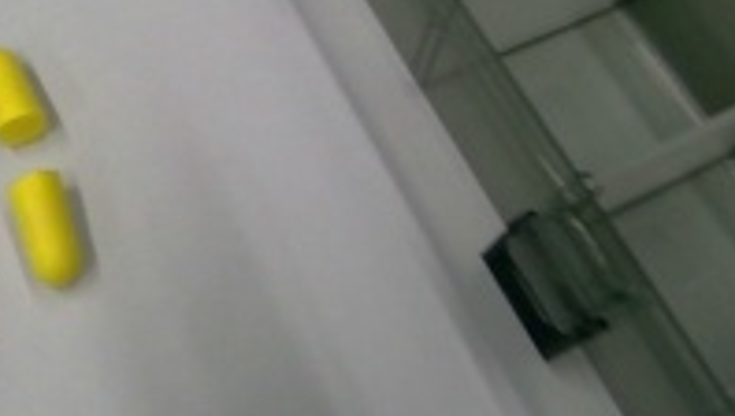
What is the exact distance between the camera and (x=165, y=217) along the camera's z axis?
186 mm

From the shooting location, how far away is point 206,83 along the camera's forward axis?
0.20m

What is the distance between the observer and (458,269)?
0.627ft

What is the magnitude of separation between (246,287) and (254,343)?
0.01m

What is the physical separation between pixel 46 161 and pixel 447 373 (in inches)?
4.11

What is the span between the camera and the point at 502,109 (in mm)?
167

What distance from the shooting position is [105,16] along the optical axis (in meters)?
0.20

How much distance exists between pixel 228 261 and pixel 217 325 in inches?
0.57

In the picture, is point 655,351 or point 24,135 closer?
point 655,351

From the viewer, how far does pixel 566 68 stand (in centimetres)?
21.3

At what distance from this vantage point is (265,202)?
19.0 centimetres

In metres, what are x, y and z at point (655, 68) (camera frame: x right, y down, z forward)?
(0.075, -0.037, 0.216)

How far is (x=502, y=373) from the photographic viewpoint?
184mm

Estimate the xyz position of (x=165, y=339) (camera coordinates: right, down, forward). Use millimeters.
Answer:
(-44, 29, 176)

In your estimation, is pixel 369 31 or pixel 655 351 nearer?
pixel 655 351

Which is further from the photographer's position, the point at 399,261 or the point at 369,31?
the point at 369,31

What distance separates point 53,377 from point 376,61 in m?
0.11

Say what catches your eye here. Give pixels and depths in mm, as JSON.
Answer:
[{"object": "plugs", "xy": [12, 94], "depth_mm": 178}, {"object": "box", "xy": [428, 79], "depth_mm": 197}]
